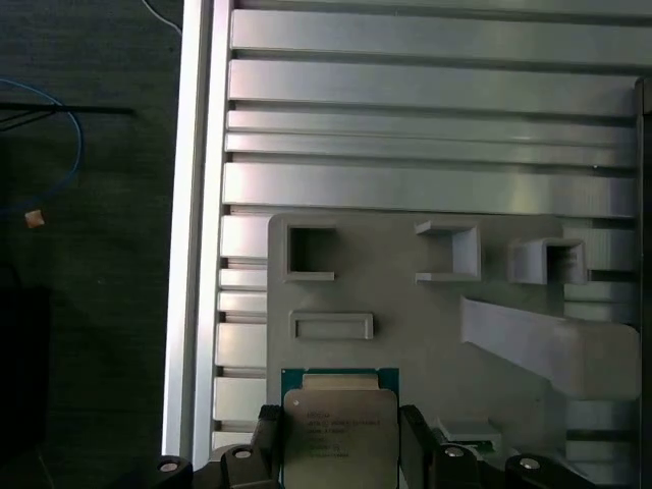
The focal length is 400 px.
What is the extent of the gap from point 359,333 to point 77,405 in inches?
45.70

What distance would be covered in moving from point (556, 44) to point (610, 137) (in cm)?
8.2

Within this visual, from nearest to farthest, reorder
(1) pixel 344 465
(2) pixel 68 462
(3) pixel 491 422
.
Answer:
1. (1) pixel 344 465
2. (3) pixel 491 422
3. (2) pixel 68 462

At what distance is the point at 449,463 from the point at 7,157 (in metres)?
1.44

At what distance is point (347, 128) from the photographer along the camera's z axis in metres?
0.30

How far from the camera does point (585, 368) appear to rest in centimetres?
15.3

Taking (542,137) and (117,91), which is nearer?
(542,137)

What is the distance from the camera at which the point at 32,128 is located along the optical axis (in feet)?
3.76

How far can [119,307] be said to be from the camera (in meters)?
1.13

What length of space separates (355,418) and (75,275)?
48.10 inches

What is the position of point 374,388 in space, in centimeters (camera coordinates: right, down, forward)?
(1.7, 5.0, 14.5)

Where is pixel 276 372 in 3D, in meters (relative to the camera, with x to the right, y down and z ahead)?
(-0.036, 0.088, 0.288)

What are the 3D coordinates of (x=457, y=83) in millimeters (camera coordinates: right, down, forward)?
(100, -127, 305)

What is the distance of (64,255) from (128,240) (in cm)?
18.7

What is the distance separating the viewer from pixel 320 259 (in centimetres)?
29.3

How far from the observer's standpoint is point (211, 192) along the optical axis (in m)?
0.30

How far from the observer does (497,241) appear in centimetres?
29.6

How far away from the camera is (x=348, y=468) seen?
14.2cm

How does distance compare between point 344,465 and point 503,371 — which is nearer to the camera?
point 344,465

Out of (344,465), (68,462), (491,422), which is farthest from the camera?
(68,462)

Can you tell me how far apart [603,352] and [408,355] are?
0.492 ft

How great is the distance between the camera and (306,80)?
0.997 feet

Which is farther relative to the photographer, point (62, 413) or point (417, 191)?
point (62, 413)
